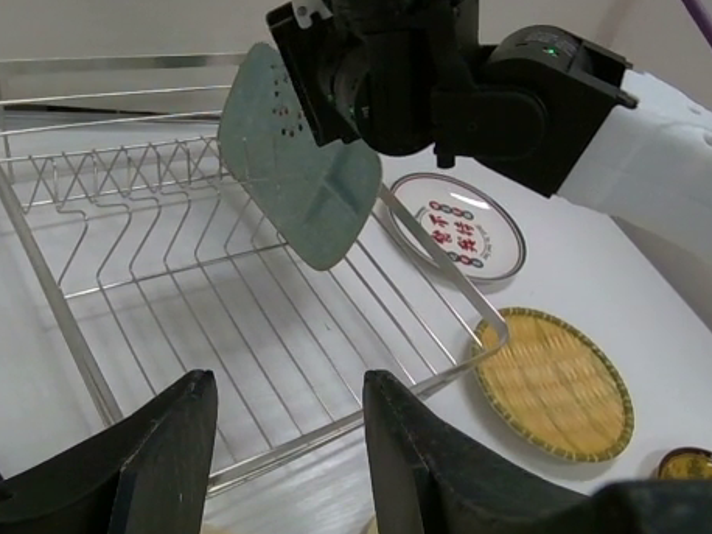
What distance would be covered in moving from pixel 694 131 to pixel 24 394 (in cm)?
44.1

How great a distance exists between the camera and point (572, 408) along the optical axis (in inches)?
23.64

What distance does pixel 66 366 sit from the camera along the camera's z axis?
0.445 m

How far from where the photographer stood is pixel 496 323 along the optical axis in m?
0.500

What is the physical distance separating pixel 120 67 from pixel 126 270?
0.671 ft

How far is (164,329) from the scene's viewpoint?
50.1 centimetres

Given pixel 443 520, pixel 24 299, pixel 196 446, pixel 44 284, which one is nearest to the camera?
pixel 443 520

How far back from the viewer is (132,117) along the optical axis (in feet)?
2.231

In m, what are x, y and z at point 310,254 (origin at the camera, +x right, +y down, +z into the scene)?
(-0.043, -0.011, 0.563)

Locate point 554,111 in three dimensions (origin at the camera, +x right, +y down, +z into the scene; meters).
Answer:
(0.092, -0.072, 0.296)

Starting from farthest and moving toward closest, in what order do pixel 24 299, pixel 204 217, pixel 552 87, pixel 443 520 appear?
pixel 204 217 → pixel 24 299 → pixel 552 87 → pixel 443 520

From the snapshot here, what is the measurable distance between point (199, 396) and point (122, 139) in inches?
23.42

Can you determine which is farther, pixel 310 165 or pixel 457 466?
pixel 310 165

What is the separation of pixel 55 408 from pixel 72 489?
0.400 meters

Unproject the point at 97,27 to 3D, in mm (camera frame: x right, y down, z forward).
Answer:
(-260, -240, 607)

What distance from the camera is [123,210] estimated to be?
579 millimetres

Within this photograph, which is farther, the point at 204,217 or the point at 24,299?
the point at 204,217

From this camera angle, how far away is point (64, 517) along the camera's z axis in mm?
57

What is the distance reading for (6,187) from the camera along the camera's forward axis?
0.461 metres

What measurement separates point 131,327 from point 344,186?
0.215 m

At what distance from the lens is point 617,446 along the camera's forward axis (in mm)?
575

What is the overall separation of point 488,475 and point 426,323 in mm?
541

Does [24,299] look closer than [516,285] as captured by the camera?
Yes
